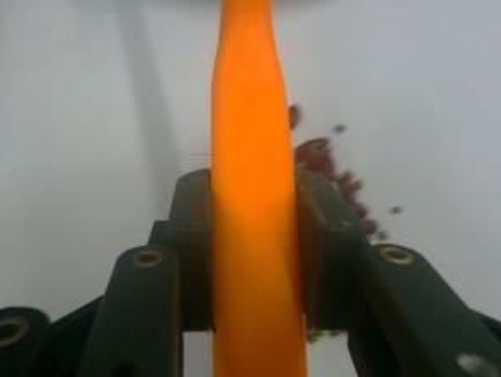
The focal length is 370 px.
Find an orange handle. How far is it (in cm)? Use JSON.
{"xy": [259, 338], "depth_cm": 7.8}
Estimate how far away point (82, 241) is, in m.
0.19
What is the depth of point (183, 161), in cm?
21.1
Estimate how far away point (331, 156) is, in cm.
21.6
